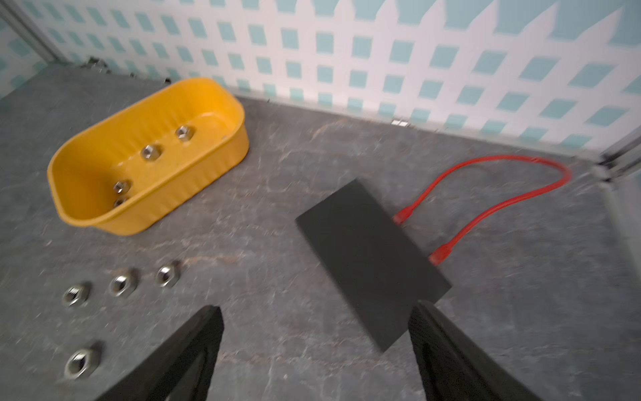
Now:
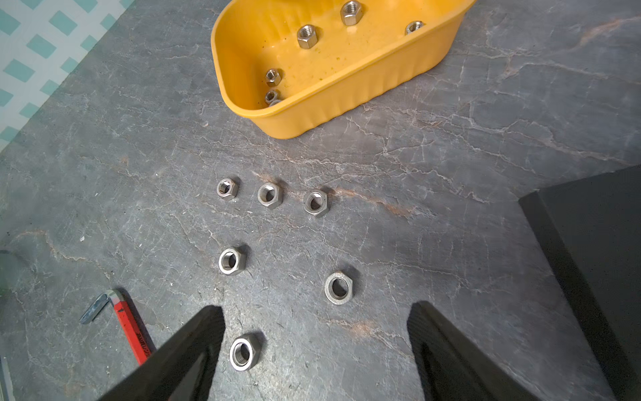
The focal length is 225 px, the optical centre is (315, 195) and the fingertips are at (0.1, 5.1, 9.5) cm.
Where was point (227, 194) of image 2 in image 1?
[74, 300]
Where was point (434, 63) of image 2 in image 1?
[240, 159]
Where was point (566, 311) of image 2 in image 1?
[328, 282]
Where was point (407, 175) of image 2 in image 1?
[234, 233]
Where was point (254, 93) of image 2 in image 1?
[102, 203]
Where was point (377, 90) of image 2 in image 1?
[203, 182]
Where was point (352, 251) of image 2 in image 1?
[200, 302]
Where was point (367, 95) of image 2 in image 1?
[197, 187]
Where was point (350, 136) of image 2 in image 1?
[192, 217]
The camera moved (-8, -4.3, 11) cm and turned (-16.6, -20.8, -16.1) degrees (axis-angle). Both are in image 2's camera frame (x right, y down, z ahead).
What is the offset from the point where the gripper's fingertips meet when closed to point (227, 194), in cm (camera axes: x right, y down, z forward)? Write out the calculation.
In image 1: (74, 300)
Lens distortion: small
Without the rotation = (74, 300) rotated by (16.6, 20.8, 16.1) degrees = (204, 172)
Parallax in x = 204 - 227 = -23 px
Pixels from centre = 204 - 315 = -111 px
Depth = (focal length * move right - pixels from centre * move ahead) / parallax = (225 * (-8) - (-111) * 11) / (-23) = (-1800 - (-1221)) / (-23) = -579 / (-23) = 25.2 cm
Right of the camera = (x - centre x) * depth / focal length = (227 - 315) * 25.2 / 225 = -9.9 cm
Down from the camera = (y - centre y) * depth / focal length = (194 - 195) * 25.2 / 225 = -0.1 cm
From the fingertips = (right, down, depth) - fingertips = (-9.9, -0.1, 25.2) - (0.1, 5.1, 9.5) = (-10.0, -5.2, 15.7) cm
Between the fingers? no
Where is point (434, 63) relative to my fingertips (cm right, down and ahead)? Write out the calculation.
In image 1: (240, 159)
Lens distortion: small
Without the rotation = (240, 159) rotated by (16.6, 20.8, 16.1) degrees = (344, 81)
Parallax in x = 344 - 434 = -90 px
Pixels from centre = 344 - 315 = 29 px
Depth = (focal length * move right - pixels from centre * move ahead) / parallax = (225 * (-8) - 29 * 11) / (-90) = (-1800 - 319) / (-90) = -2119 / (-90) = 23.5 cm
Right of the camera ≈ 12.4 cm
Down from the camera ≈ -12.7 cm
From the fingertips = (right, down, depth) - fingertips = (12.4, -12.7, 23.5) - (0.1, 5.1, 9.5) = (12.3, -17.8, 14.0) cm
Between the fingers? no
